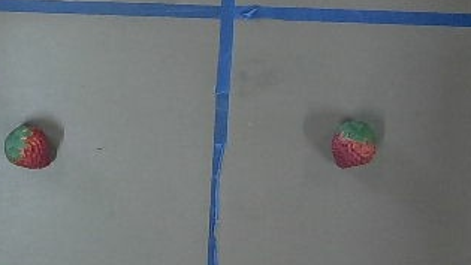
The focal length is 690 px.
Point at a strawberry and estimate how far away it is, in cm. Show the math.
Location: (29, 148)
Endpoints: (5, 146), (50, 146)
Span in the image = 50 - 5 = 45 px
Physical span: about 3.2 cm
Depth = focal length * physical span / span in the image = 690 * 3.2 / 45 = 49.1 cm
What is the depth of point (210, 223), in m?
0.540
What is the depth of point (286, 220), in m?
0.539
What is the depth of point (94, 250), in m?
0.544
